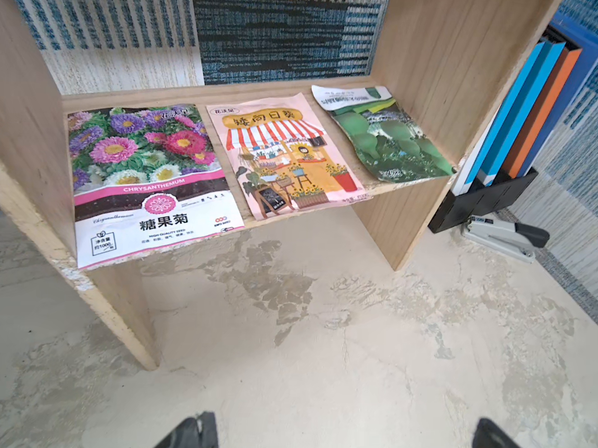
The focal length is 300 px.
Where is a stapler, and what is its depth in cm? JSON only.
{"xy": [515, 239], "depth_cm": 58.8}
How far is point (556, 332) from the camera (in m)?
0.527
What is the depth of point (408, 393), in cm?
41.4
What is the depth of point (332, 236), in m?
0.547
